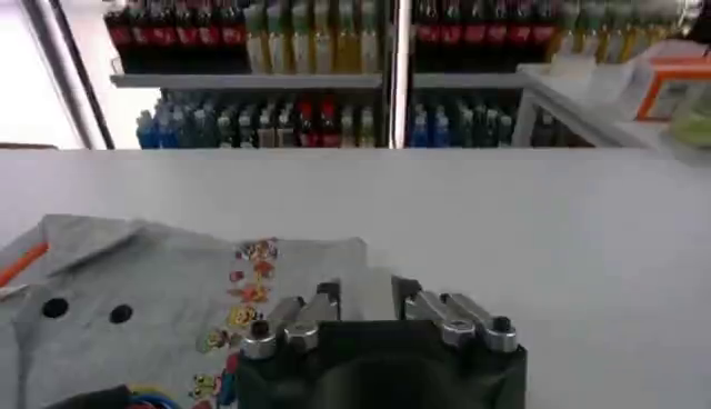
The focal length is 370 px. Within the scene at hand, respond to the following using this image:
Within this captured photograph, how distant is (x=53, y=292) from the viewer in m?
0.288

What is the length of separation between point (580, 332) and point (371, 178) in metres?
0.271

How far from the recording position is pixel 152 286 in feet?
0.970

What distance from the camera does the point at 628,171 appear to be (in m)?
0.471

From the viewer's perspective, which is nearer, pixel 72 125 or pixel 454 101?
pixel 454 101

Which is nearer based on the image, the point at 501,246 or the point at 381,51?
the point at 501,246

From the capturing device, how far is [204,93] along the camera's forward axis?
1.432 m

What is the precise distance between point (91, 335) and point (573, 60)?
108.6cm

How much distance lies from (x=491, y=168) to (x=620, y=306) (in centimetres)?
23.7

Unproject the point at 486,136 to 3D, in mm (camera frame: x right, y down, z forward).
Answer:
(443, -264, 1289)

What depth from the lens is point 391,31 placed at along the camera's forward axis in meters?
1.012

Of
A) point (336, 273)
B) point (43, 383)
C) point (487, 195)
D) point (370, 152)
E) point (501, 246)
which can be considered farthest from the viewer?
point (370, 152)

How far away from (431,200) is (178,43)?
1118 millimetres

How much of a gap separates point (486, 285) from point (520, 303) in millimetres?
29

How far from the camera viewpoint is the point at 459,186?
1.432 feet

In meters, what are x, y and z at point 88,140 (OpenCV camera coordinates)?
(-1.472, -0.382, 1.970)

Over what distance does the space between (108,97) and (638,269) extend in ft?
7.496

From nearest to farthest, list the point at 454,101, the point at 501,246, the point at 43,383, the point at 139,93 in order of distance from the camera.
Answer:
the point at 43,383
the point at 501,246
the point at 454,101
the point at 139,93

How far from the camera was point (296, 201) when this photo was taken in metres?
0.407

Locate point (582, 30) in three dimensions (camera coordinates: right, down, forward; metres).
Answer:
(0.689, -0.558, 1.125)

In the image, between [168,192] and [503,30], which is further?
[503,30]

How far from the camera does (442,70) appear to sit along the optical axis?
1197mm

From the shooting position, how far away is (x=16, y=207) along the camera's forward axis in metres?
0.397
